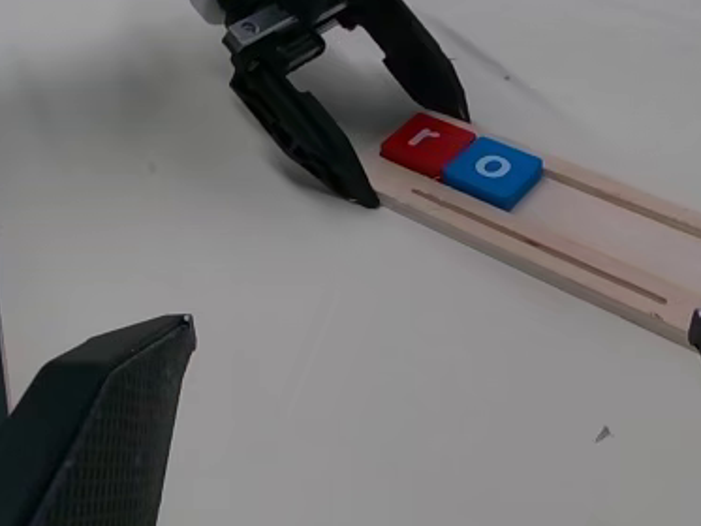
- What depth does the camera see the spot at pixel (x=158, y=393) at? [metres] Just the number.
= 0.090
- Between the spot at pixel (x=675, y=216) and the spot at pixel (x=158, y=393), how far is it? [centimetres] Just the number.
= 22.7
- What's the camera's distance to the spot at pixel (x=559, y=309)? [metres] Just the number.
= 0.256
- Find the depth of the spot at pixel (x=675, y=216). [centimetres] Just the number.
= 26.5
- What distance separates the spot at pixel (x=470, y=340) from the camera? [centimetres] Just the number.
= 25.2
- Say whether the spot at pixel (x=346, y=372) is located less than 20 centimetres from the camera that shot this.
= No.
